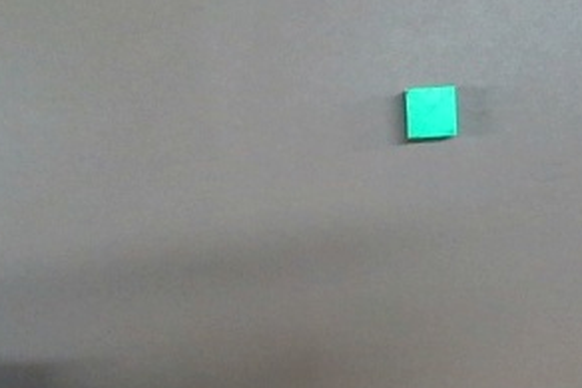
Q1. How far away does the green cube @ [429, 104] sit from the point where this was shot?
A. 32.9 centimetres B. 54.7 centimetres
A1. B

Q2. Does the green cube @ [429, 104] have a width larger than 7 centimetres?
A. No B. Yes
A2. A

